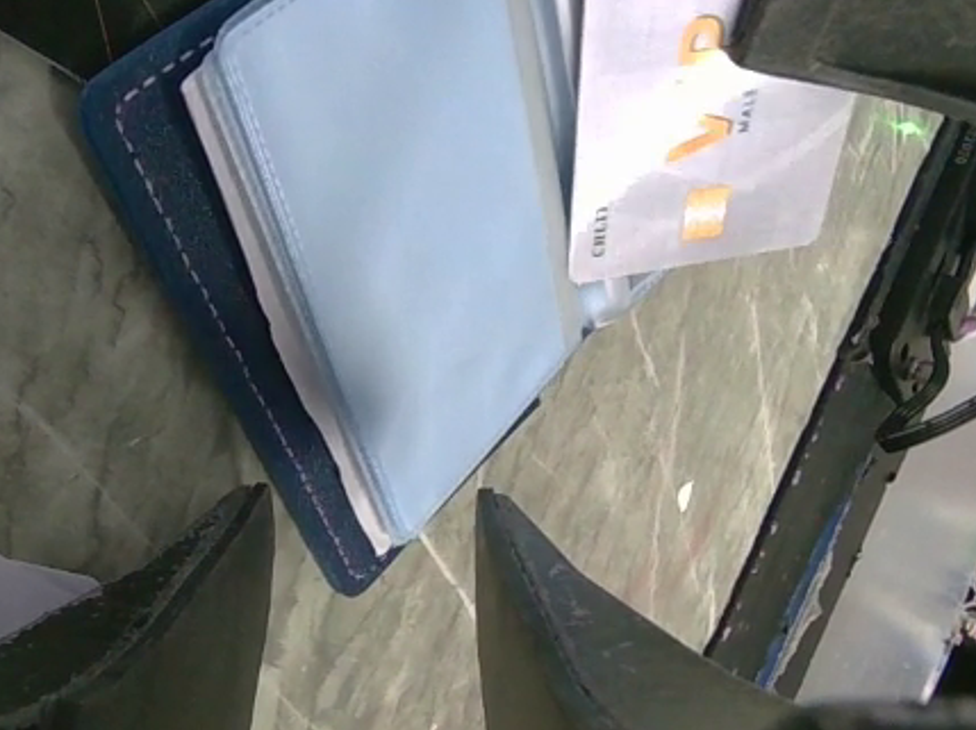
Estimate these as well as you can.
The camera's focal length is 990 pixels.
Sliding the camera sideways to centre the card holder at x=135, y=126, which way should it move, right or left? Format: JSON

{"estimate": "left"}

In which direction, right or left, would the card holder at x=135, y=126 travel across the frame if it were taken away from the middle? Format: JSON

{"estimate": "left"}

